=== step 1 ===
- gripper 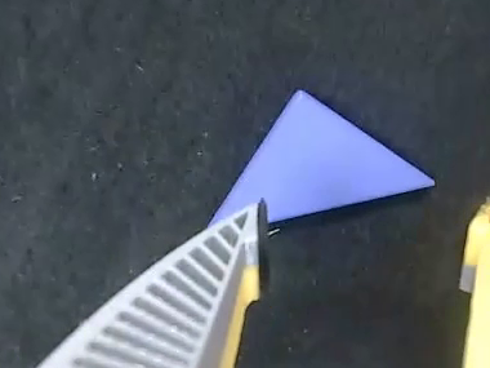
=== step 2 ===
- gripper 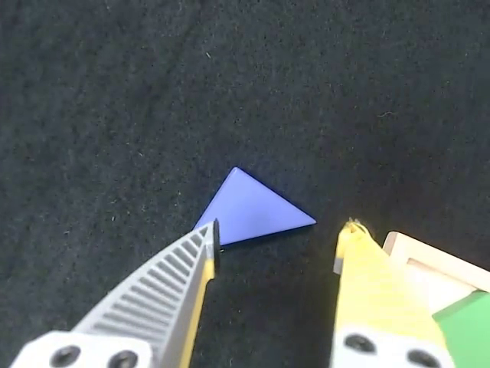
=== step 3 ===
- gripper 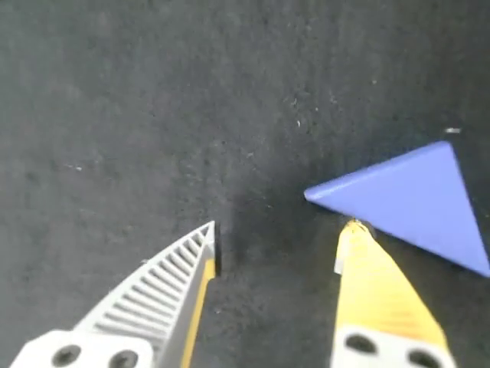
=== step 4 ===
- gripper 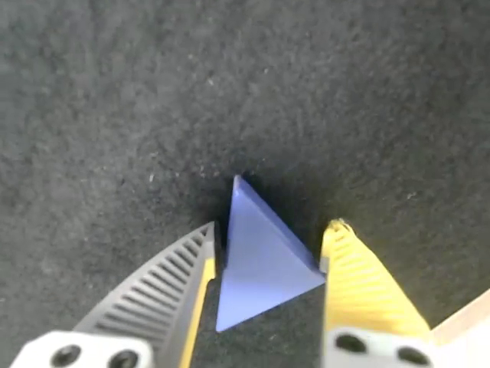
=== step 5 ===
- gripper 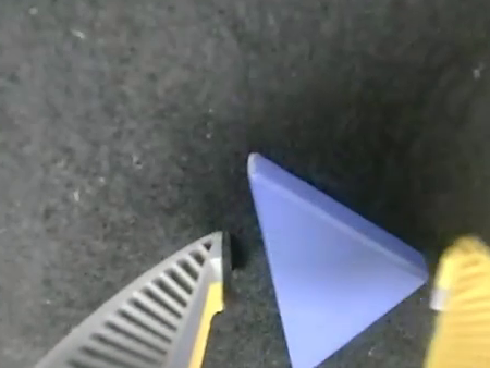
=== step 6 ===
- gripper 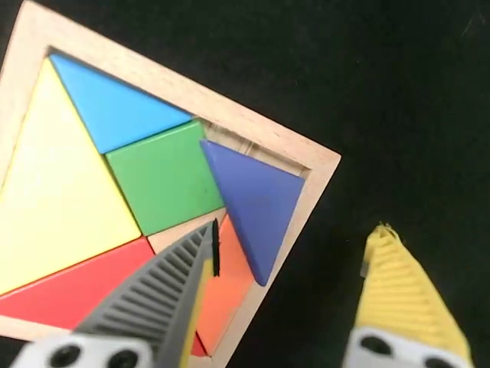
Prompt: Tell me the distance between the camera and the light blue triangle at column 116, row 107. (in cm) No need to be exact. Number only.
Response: 12

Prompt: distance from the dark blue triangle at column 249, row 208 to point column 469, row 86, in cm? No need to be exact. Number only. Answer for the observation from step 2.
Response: 14

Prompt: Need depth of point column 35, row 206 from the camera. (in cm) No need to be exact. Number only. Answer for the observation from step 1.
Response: 16

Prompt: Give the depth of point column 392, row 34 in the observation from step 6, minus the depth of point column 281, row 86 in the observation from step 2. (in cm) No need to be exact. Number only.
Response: -4

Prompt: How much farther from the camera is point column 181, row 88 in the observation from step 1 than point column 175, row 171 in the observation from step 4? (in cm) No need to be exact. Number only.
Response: 6

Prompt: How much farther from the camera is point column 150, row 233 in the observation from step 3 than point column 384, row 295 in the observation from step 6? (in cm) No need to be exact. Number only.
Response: 5

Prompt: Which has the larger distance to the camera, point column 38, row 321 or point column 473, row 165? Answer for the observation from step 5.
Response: point column 38, row 321

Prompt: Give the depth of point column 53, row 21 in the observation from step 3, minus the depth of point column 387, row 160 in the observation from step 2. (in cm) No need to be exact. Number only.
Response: -5

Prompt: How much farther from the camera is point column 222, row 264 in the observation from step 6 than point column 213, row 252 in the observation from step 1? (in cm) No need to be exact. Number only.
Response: 3

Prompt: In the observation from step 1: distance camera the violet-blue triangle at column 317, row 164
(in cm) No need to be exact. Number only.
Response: 15

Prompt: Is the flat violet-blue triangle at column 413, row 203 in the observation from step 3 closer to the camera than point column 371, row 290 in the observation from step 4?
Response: no

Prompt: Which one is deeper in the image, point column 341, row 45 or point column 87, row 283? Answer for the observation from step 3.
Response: point column 87, row 283

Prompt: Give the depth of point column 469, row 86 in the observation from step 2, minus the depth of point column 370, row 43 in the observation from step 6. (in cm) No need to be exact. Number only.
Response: 6

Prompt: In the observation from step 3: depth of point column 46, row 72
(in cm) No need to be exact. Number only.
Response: 14

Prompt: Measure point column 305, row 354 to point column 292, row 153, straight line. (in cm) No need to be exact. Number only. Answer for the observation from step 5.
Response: 6

